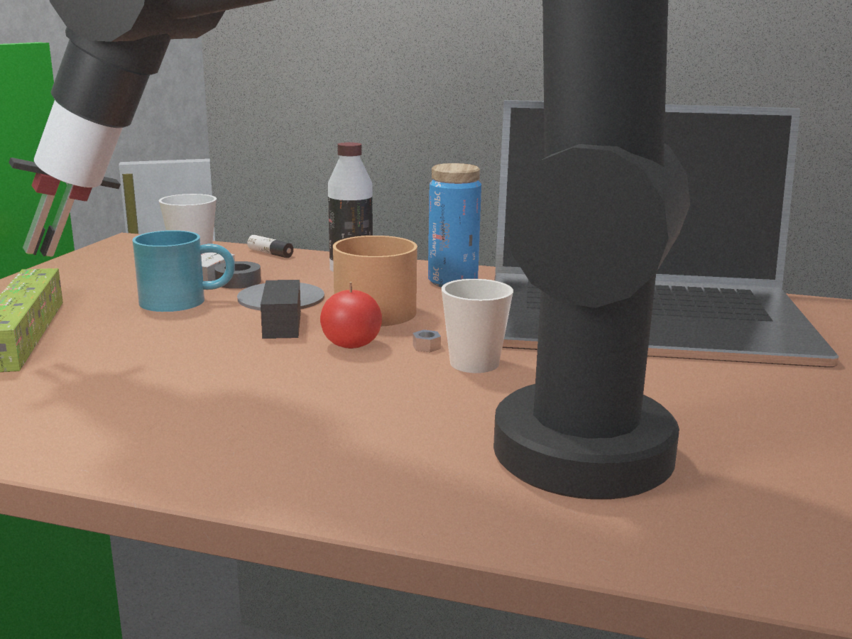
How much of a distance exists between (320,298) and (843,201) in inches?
31.66

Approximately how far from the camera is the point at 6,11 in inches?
154.56

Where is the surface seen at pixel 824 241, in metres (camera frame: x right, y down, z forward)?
(0.600, -0.117, 1.320)

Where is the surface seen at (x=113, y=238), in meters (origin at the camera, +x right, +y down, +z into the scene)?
(-0.457, -0.119, 1.281)

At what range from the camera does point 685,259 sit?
106.7 cm

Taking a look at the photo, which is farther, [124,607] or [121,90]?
[124,607]

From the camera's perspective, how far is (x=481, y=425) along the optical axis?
2.366ft

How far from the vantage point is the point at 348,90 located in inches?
57.08

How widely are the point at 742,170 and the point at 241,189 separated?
0.878 metres

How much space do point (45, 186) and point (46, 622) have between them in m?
0.887

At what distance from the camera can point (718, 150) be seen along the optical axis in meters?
1.043

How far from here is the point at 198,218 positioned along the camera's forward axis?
3.804ft

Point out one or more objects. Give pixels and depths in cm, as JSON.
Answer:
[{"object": "nut", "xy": [427, 341], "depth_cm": 87.0}, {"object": "box", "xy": [27, 314], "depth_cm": 84.7}]

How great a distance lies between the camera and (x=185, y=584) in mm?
2025

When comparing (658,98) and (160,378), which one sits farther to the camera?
(160,378)

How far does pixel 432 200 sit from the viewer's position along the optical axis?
1046 millimetres

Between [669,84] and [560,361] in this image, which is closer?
[560,361]

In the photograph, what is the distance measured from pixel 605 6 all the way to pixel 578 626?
54.21 inches
